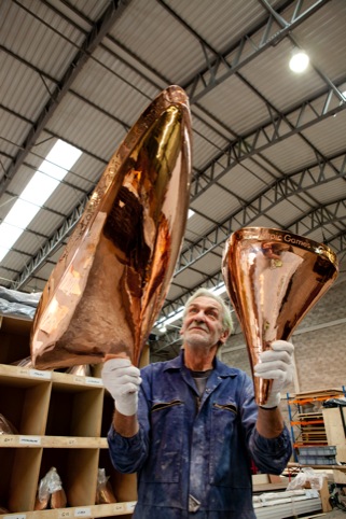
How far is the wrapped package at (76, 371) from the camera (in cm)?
251.2
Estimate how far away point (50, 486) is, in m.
2.19
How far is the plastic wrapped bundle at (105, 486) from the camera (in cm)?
242.2
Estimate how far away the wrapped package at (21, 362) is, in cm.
235.6
